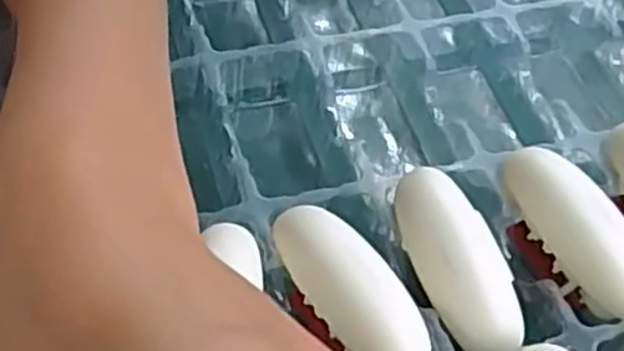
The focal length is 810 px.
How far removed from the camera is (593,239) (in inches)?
11.07

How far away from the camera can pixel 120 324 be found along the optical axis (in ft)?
0.46

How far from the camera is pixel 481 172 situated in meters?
0.30

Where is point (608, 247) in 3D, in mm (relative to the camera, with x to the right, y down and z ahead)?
(99, 24, 279)

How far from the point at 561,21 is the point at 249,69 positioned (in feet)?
0.51

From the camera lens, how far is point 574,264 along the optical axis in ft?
0.94

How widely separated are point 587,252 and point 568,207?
0.02 meters

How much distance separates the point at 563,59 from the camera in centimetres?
38.2

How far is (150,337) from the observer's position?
0.14m

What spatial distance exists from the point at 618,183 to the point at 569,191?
32mm

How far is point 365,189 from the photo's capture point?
11.33 inches

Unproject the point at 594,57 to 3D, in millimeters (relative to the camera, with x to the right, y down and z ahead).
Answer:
(130, -54, 377)

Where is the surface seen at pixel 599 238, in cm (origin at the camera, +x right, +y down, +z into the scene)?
(9.7, 2.1, 28.1)

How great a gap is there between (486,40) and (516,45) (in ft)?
0.04

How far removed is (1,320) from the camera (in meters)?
0.14

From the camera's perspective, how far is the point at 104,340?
137mm

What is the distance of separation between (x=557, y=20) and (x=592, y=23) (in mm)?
16

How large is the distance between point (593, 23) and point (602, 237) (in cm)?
14.2
